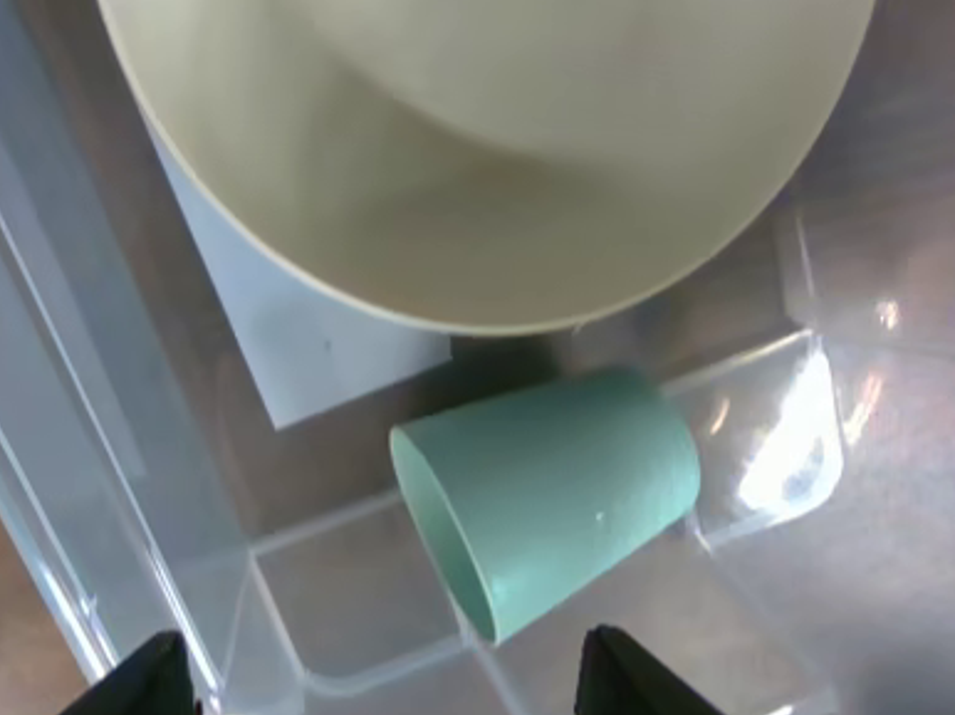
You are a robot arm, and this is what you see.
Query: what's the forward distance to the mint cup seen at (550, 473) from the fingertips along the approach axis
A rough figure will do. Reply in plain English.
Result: 6 inches.
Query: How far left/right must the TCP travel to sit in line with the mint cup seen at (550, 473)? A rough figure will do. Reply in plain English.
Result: 2 inches to the right to line up with the mint cup seen at (550, 473).
